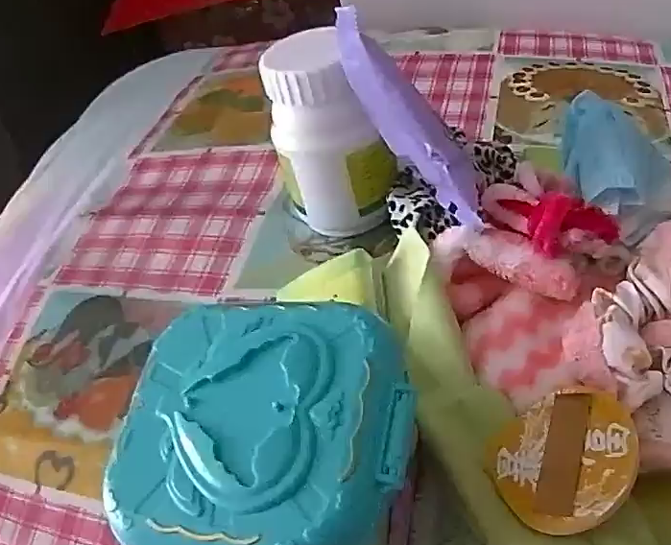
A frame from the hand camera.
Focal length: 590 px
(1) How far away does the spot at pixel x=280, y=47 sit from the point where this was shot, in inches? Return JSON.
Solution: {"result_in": 10.8}
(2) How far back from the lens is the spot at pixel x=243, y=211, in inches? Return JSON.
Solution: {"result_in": 13.9}
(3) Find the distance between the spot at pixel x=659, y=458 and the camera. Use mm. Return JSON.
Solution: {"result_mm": 171}
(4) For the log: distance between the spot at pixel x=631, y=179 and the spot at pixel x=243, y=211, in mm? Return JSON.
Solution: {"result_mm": 219}
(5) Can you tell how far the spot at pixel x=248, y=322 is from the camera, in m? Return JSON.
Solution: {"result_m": 0.173}
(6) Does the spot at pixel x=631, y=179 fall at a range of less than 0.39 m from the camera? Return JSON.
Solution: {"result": true}
